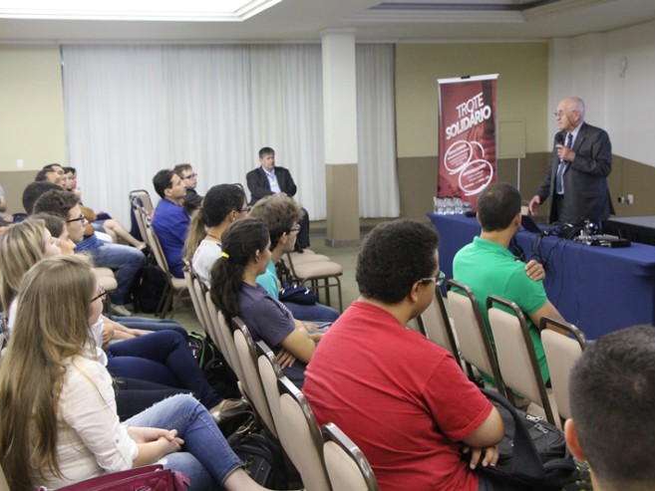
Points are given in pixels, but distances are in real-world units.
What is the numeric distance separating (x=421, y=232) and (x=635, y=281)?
103 inches

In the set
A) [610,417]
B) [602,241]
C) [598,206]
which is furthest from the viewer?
[598,206]

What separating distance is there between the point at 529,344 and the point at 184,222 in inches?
149

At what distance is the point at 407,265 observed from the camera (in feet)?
6.60

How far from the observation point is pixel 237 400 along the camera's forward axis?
3.55m

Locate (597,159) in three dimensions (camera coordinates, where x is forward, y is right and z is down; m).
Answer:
(5.74, 2.08, -0.66)

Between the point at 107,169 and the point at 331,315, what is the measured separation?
657 centimetres

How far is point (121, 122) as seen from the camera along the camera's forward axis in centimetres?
1002

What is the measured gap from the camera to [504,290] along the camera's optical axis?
310 centimetres

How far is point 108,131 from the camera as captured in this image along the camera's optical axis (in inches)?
392

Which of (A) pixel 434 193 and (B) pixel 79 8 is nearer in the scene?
(B) pixel 79 8

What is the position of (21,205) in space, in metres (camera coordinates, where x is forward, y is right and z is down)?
(9.81, -4.06, -0.53)

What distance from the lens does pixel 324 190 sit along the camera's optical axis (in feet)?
35.4

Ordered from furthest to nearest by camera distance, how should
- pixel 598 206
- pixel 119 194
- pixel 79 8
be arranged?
1. pixel 119 194
2. pixel 79 8
3. pixel 598 206

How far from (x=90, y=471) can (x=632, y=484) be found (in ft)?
5.25

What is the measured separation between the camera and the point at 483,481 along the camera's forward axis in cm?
192

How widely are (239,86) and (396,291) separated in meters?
8.73

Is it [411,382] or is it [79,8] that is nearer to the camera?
[411,382]

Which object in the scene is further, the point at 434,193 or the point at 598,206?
the point at 434,193

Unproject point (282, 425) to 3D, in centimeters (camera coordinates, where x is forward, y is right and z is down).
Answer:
(220, -13, 53)

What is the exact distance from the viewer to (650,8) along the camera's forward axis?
8.50 m

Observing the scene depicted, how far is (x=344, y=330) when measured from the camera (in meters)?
1.98

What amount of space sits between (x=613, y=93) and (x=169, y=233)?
708 cm
